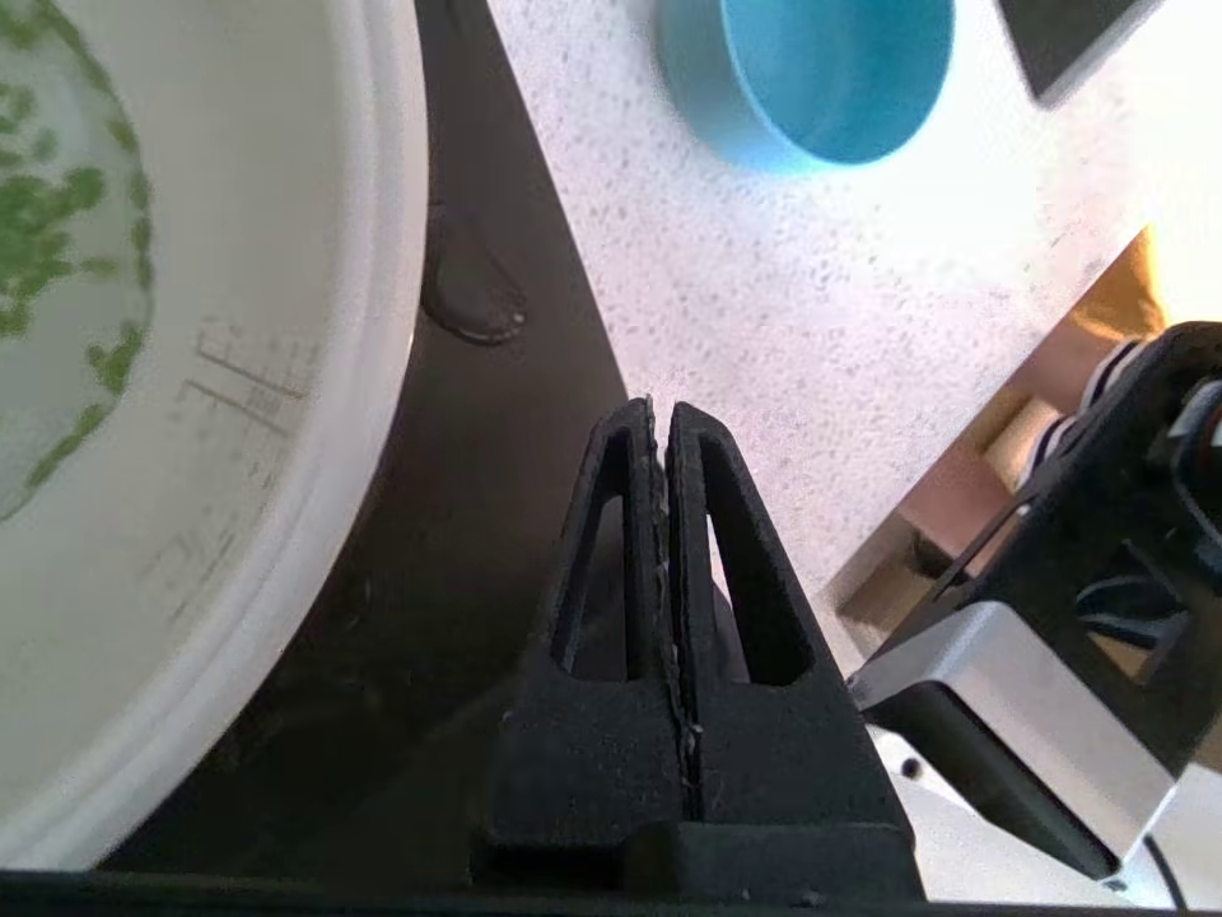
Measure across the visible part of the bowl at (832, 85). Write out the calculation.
Physical span ≈ 11.5 cm
Endpoints: (668, 85), (941, 85)
Span in pixels = 941 − 668 = 273 px
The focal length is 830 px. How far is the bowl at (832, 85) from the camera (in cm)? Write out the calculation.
Depth = focal length × physical span / span in pixels = 830 × 11.5 / 273 = 35.0 cm
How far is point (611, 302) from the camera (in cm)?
34.5
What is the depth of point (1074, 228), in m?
0.452
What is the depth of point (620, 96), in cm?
33.6
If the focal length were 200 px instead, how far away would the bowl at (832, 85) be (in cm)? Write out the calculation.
Depth = focal length × physical span / span in pixels = 200 × 11.5 / 273 = 8.4 cm
